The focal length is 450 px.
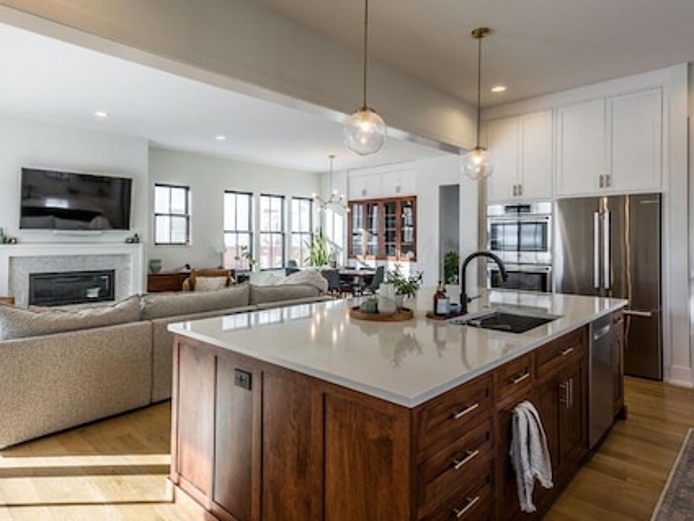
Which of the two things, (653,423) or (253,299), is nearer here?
(653,423)

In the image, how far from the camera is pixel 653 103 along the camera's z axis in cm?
401

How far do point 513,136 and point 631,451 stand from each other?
3.48 metres

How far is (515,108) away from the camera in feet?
16.3

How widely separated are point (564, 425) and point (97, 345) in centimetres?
303

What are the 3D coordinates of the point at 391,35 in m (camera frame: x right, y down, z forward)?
(0.35, -1.75, 3.41)

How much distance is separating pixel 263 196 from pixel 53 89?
4.86 metres

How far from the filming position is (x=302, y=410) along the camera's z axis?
63.1 inches

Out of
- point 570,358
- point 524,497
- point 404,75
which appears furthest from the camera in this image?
point 404,75

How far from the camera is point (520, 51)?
12.0 ft

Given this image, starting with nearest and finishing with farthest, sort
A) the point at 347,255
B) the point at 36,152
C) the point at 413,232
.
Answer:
the point at 36,152 → the point at 413,232 → the point at 347,255

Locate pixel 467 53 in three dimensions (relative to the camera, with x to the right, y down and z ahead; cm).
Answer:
(104, -177, 370)

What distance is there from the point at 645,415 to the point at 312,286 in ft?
10.2

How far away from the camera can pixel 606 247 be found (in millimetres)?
4250

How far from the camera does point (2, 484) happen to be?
255 centimetres

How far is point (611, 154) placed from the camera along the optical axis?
4267 millimetres

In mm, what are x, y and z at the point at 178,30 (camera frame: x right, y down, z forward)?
(-948, -1314, 2582)

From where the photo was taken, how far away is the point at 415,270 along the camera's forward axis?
819 centimetres

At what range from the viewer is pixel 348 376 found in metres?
1.43

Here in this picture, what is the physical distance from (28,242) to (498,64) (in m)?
6.56

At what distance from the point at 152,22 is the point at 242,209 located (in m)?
6.98

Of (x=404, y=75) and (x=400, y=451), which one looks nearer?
(x=400, y=451)

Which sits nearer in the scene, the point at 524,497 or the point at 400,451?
the point at 400,451
